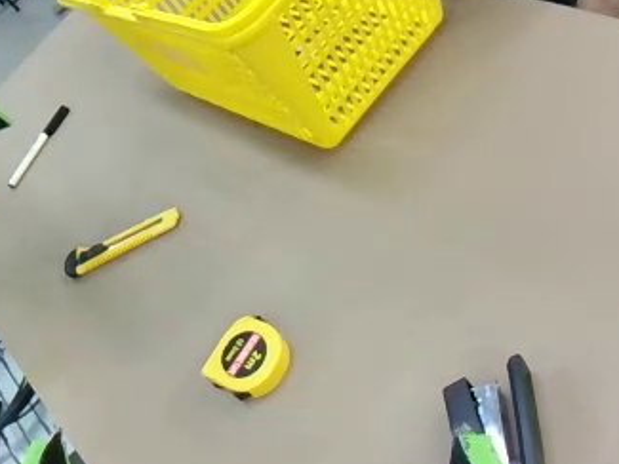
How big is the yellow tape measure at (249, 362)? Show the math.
Physical size ≈ 5.8 cm
Opposite edges: (231, 390), (273, 327)
Size in pixels = √((273 - 231)² + (390 - 327)²) = 76 px
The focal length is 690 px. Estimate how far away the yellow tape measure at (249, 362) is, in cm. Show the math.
Distance = focal length · physical size / size in pixels = 690 · 5.8 / 76 = 52.7 cm
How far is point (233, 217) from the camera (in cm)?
64.4
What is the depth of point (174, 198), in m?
0.70
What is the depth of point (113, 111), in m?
0.87
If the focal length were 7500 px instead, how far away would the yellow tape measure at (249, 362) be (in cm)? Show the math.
Distance = focal length · physical size / size in pixels = 7500 · 5.8 / 76 = 572.4 cm
